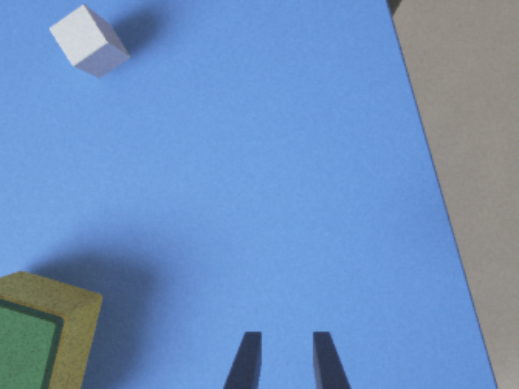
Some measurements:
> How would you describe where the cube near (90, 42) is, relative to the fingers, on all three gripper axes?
10.4 cm left / 14.1 cm up / 4.5 cm forward
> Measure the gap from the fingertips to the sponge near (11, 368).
About 15.1 cm
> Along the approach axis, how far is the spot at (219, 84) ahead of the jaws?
About 6.6 cm
